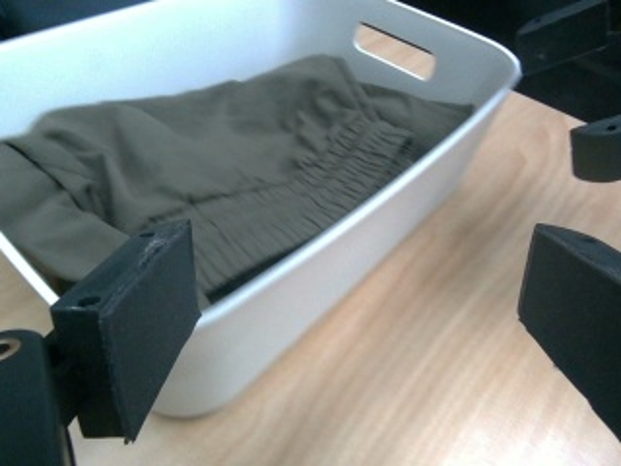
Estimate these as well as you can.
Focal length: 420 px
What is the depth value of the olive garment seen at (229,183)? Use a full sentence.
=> The olive garment seen at (229,183) is at a depth of 9.0 inches.
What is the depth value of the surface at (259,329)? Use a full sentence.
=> The surface at (259,329) is at a depth of 6.1 inches.
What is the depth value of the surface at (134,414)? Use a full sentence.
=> The surface at (134,414) is at a depth of 2.8 inches.
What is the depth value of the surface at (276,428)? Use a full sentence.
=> The surface at (276,428) is at a depth of 7.6 inches.
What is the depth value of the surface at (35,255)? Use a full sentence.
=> The surface at (35,255) is at a depth of 6.4 inches.
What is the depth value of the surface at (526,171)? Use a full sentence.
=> The surface at (526,171) is at a depth of 12.9 inches.
